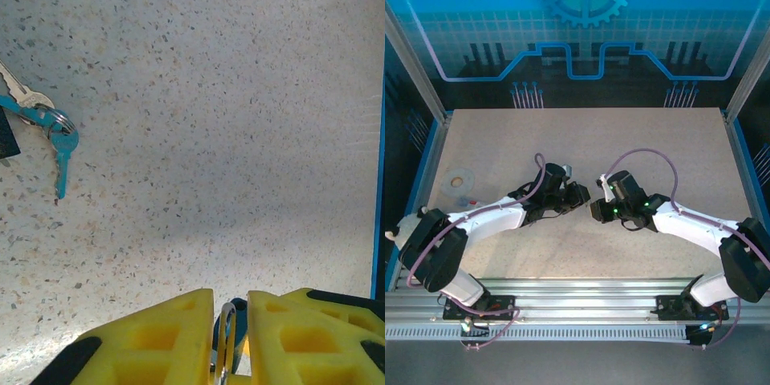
Question: Calculate the gripper-frame translation, excluding approach, that aligns the gripper with the thin steel shackle at [226, 333].
Answer: Correction is 0.1 inches left and 1.1 inches down.

